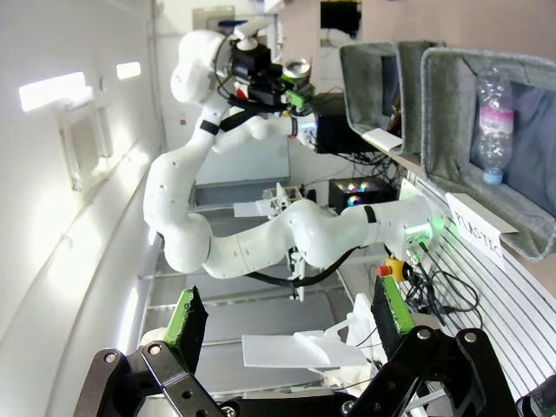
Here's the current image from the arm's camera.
(1) Can you tell how far the point at (34, 352) is from the camera?
Solution: About 1.31 meters
(2) Who's farther from the camera here, the point at (114, 254) or the point at (392, 268)?
Solution: The point at (114, 254)
(3) Tell me if the point at (19, 301) is nearer to the camera than 0.6 meters. True or false?
Solution: False
